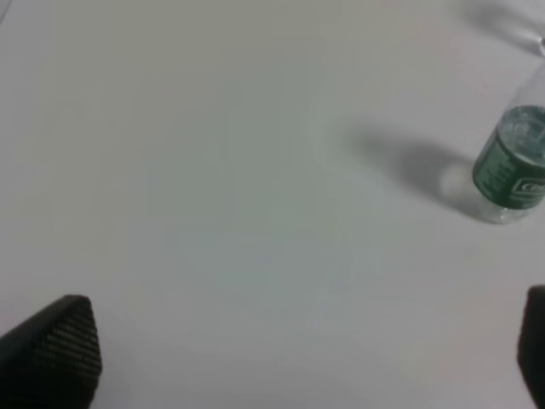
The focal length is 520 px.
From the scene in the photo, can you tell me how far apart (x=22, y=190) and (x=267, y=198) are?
0.660ft

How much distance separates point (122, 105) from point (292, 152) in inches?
6.78

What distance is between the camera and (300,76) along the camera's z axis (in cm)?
53.6

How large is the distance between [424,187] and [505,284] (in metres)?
0.101

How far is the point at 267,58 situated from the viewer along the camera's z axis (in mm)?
554

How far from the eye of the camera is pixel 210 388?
1.078 feet

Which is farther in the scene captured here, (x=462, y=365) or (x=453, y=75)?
(x=453, y=75)

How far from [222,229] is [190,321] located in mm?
80

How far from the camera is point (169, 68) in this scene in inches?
21.17

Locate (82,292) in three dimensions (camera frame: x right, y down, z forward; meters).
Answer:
(-0.134, 0.065, 0.369)

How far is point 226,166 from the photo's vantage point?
17.76 inches

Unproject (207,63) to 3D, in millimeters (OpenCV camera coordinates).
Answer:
(-67, -145, 545)

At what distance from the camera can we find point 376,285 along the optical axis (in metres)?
0.379

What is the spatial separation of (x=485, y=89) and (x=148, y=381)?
16.69 inches

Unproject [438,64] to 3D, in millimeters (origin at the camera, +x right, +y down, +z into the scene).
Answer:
(177, -146, 556)

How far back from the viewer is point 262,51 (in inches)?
22.11

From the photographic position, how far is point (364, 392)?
32.9cm

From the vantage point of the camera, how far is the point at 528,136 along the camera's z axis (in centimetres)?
34.6

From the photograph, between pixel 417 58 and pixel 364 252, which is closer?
pixel 364 252

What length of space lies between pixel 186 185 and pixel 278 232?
0.090 metres
